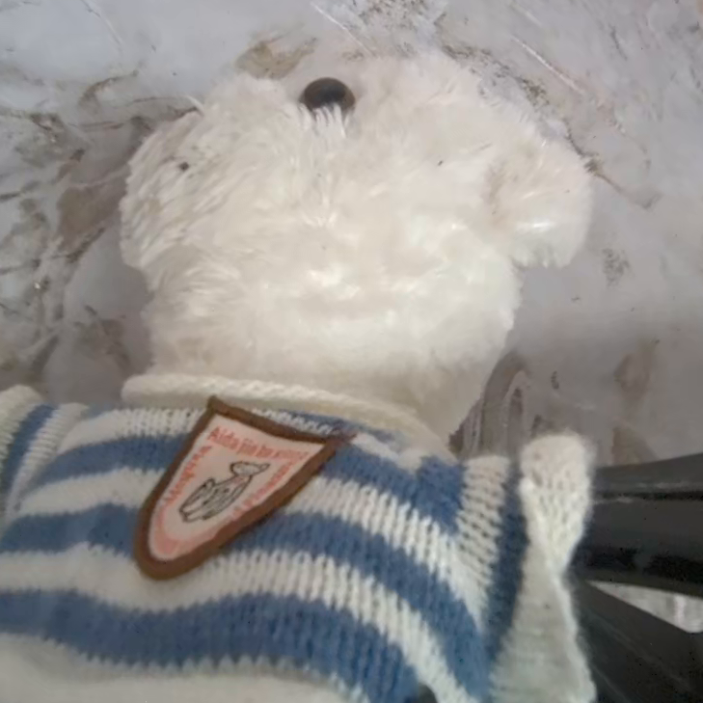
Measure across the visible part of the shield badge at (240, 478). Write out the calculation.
Physical span ≈ 3.1 cm
Endpoints: (178, 576), (276, 422)
Span in pixels = √((276 − 178)² + (576 − 422)²) = 183 px
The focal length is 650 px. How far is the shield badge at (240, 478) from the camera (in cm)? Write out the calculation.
Depth = focal length × physical span / span in pixels = 650 × 3.1 / 183 = 11.0 cm
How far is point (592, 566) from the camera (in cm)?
10.3
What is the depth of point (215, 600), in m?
0.093
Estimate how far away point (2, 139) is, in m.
0.239
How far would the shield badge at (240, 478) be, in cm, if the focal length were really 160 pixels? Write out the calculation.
Depth = focal length × physical span / span in pixels = 160 × 3.1 / 183 = 2.7 cm
